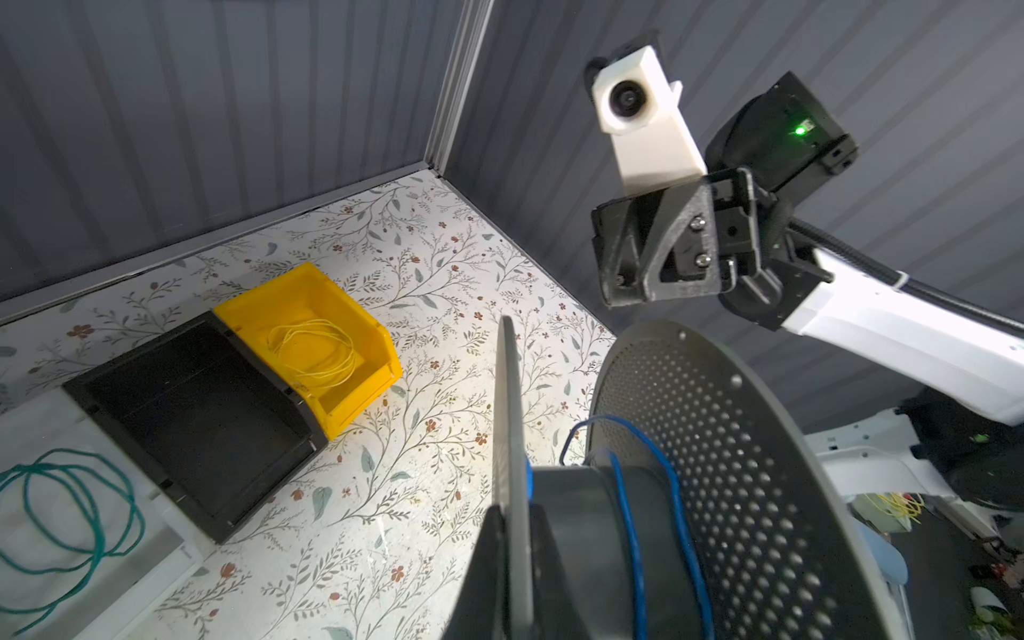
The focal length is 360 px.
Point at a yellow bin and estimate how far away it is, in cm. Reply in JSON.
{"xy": [300, 296], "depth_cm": 48.6}
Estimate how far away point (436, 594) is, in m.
0.403
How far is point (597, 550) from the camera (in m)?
0.118
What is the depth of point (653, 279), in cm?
18.5
